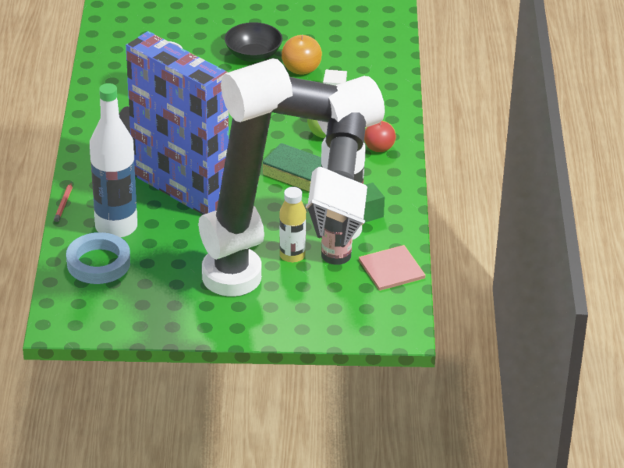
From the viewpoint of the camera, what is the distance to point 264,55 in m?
4.014

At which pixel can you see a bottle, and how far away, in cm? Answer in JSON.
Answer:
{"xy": [112, 169], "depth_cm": 352.3}

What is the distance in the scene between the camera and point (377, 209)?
365.9 centimetres

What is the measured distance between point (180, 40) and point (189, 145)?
0.564 m

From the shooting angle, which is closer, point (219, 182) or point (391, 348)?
point (391, 348)

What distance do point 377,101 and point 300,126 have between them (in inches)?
26.61

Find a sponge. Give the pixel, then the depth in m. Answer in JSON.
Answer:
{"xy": [291, 165], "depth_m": 3.740}

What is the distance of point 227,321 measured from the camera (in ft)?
11.329

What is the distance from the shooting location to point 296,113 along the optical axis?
3.196 meters

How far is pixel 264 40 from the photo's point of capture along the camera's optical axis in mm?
4092

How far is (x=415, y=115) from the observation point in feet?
12.868

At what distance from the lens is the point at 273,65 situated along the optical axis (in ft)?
10.401

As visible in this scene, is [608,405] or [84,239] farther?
[608,405]

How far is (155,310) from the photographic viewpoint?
11.391ft

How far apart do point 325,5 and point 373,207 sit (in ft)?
2.347

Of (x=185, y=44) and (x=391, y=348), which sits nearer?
(x=391, y=348)

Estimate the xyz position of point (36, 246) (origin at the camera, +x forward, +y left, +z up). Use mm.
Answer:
(4939, 675, -30)

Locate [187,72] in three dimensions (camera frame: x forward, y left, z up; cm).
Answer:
(351.2, 21.6, 28.2)

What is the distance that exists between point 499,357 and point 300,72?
3.230 feet
